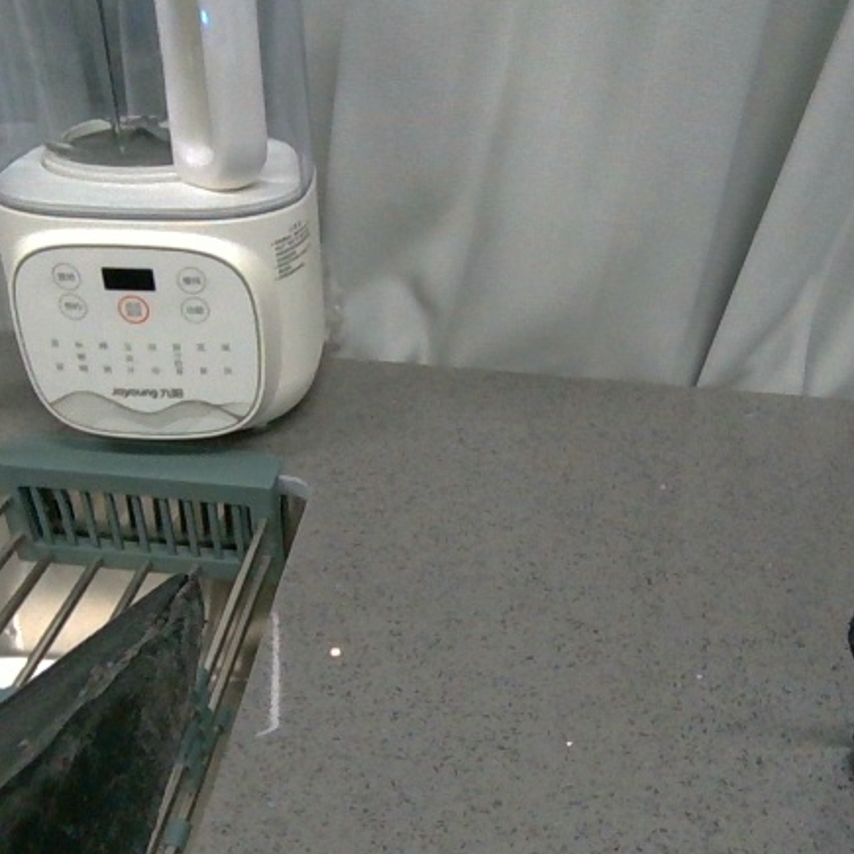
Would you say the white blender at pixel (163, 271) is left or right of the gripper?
left
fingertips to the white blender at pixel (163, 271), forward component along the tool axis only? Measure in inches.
14.7
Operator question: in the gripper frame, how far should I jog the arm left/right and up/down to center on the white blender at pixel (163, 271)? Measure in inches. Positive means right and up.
(-6.9, -2.7)
